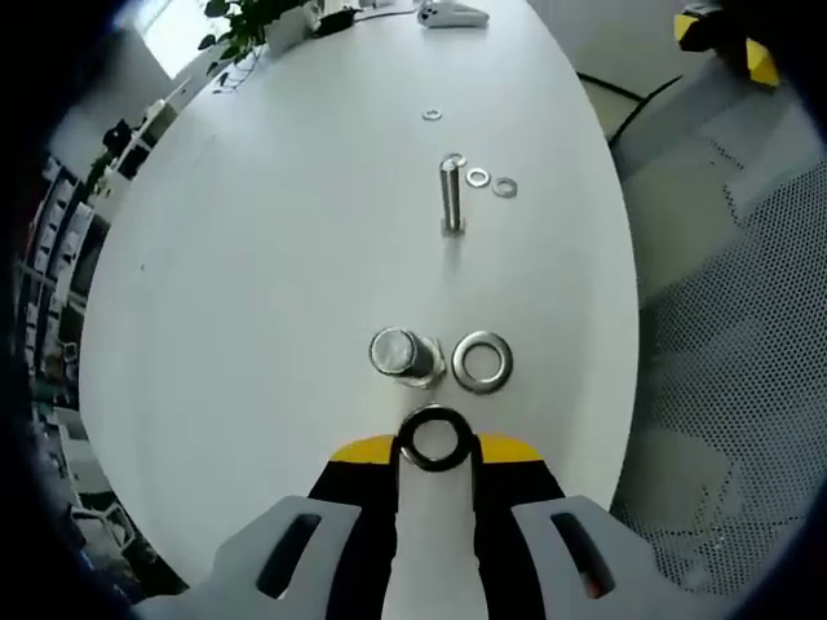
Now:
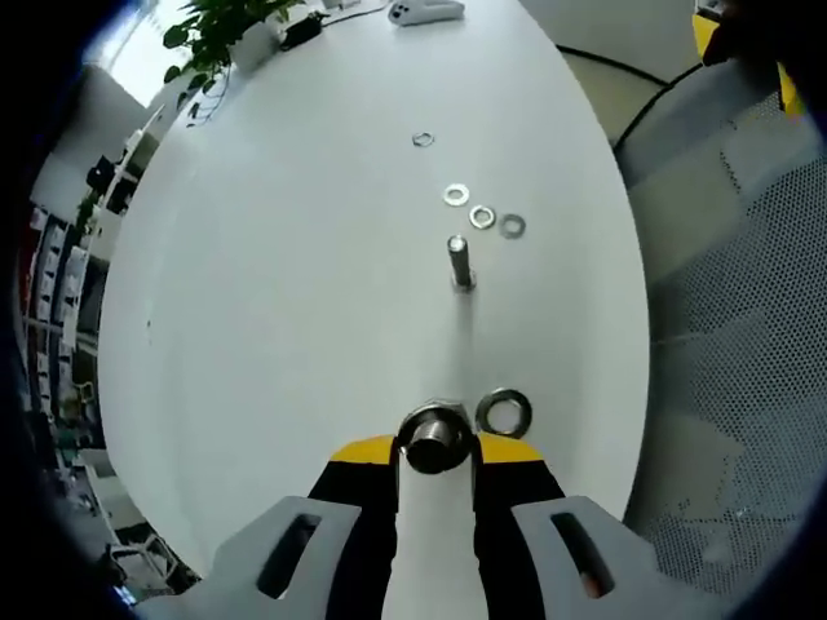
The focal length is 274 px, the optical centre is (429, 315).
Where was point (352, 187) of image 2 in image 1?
[360, 149]
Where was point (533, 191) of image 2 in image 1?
[528, 163]
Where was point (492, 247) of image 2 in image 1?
[485, 204]
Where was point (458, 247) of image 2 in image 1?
[449, 168]
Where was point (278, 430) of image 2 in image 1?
[246, 369]
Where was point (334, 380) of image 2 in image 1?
[311, 315]
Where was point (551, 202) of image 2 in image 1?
[544, 173]
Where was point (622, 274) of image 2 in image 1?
[612, 242]
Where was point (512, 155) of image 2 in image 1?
[511, 134]
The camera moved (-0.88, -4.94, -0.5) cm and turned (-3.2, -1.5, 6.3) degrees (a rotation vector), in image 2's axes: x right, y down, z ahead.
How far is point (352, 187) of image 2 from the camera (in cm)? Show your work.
In image 1: (360, 149)
Lens distortion: too large to triangulate
Depth: about 22.0 cm
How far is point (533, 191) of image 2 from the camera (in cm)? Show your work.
In image 1: (528, 163)
Lens distortion: too large to triangulate
Depth: about 19.1 cm
